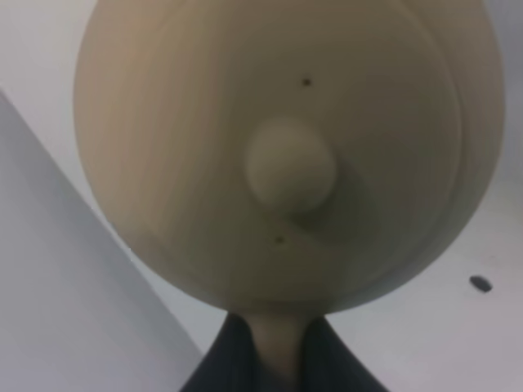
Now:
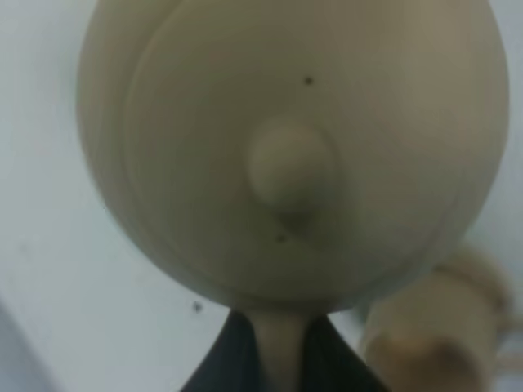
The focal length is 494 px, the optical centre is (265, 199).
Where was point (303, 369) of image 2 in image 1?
on the gripper
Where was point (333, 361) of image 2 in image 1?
on the gripper
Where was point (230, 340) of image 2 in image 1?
on the gripper
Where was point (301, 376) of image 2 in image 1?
on the gripper
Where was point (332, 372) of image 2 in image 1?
on the gripper
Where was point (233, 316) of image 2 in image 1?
on the gripper
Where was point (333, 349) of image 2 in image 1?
on the gripper
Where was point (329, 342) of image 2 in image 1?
on the gripper
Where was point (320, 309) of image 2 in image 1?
on the gripper
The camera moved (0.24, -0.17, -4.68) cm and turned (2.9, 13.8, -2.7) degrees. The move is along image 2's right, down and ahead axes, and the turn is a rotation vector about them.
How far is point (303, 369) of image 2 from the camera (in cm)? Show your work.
Match in image 1: it moves with the camera, so can't triangulate
Depth by eye ≈ 10.2 cm
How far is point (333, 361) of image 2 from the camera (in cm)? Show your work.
Match in image 1: it moves with the camera, so can't triangulate
Depth by eye ≈ 9.3 cm
